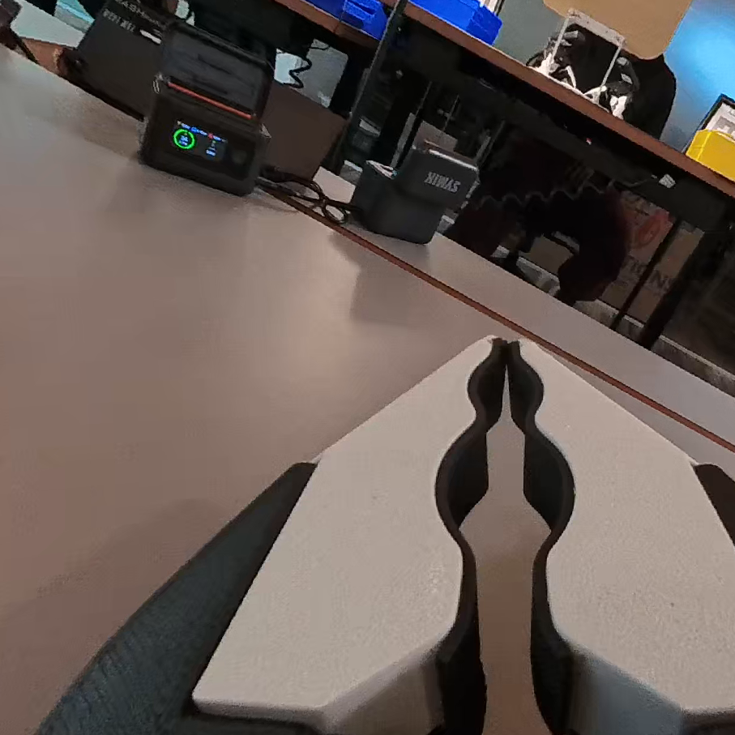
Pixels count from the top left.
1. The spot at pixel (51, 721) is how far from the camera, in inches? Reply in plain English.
Relative to the camera, the spot at pixel (51, 721) sits at a depth of 2.8 inches.
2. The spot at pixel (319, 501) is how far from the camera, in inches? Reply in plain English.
Relative to the camera, the spot at pixel (319, 501) sits at a depth of 3.6 inches.
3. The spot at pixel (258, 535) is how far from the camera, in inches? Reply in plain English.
Relative to the camera, the spot at pixel (258, 535) sits at a depth of 3.5 inches.
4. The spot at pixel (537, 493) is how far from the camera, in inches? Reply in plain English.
Relative to the camera, the spot at pixel (537, 493) sits at a depth of 4.1 inches.
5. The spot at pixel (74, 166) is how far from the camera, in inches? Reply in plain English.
Relative to the camera, the spot at pixel (74, 166) sits at a depth of 17.6 inches.
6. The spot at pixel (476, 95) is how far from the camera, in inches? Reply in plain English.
Relative to the camera, the spot at pixel (476, 95) sits at a depth of 66.0 inches.
